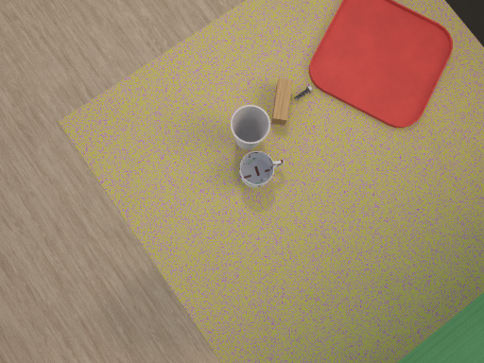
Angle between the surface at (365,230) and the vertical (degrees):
90
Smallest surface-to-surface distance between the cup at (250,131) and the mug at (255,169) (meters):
0.011
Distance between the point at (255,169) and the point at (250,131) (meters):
0.088
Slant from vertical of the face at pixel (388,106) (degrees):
90
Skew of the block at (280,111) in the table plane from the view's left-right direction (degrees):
82
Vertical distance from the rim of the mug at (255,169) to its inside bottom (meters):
0.059
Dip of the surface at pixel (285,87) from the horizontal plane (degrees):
0
